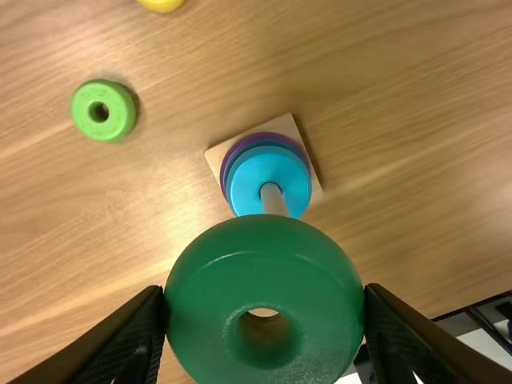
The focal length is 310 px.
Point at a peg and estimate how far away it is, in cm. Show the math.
Position in the image: (272, 201)
Edges: (262, 202), (282, 198)
Apparent span = sqrt((282 - 262)^2 + (202 - 198)^2) = 20 px
Real span: about 1.3 cm
Distance = focal length * real span / apparent span = 310 * 1.3 / 20 = 20.1 cm
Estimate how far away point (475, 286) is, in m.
0.34
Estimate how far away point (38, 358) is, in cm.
34.9
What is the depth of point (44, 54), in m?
0.27
